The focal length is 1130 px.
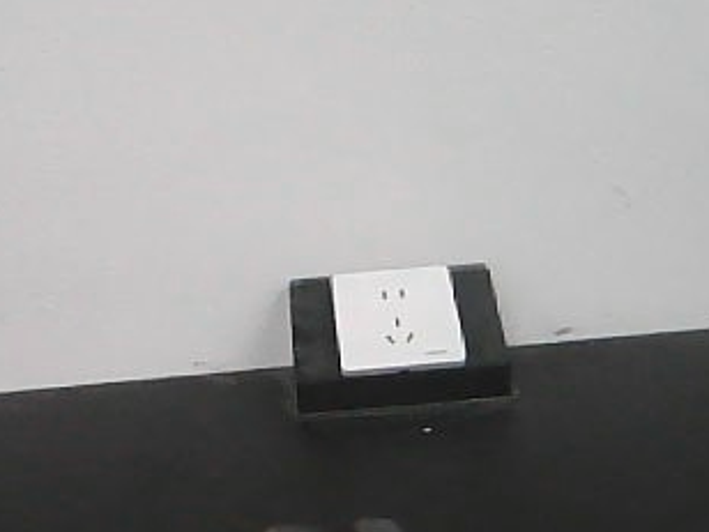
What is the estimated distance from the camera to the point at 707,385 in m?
0.759

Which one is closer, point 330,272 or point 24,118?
point 24,118

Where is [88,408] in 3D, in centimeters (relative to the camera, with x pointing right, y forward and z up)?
(-18.8, 79.1, -10.1)

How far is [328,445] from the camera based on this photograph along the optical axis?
28.10 inches

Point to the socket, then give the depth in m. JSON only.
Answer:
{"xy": [399, 328], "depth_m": 0.776}

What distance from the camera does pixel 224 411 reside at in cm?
77.1

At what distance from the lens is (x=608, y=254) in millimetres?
838

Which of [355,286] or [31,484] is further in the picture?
[355,286]

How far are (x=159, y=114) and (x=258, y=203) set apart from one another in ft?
0.304

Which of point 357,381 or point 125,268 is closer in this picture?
point 357,381

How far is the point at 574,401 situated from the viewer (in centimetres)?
75.0

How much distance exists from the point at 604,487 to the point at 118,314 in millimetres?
376

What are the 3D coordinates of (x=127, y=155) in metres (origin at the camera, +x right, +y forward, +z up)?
(-0.158, 0.790, 0.077)

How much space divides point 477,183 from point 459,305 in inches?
3.57

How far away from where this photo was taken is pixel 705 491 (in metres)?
0.627

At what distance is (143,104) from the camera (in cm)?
78.1

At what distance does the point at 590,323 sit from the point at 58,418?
395mm

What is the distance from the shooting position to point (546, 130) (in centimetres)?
80.6
